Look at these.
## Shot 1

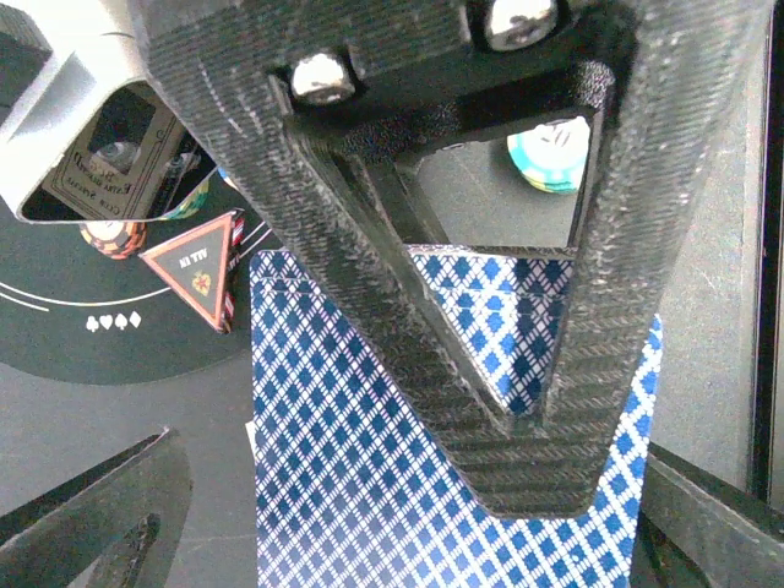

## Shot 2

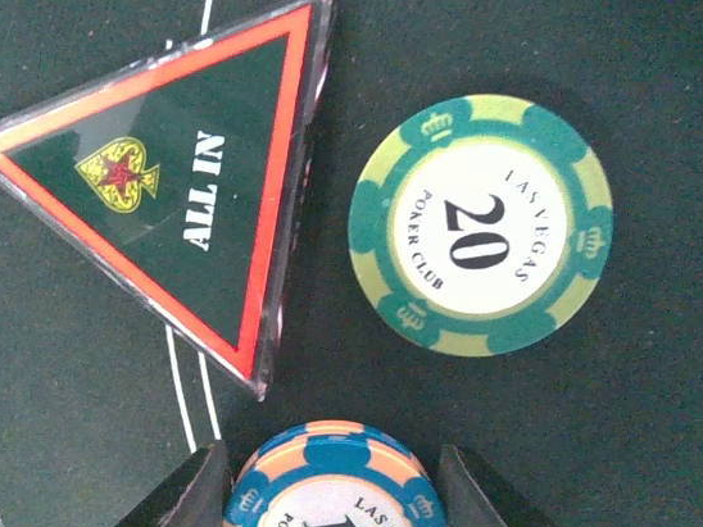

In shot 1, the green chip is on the right.
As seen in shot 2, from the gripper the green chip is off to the right.
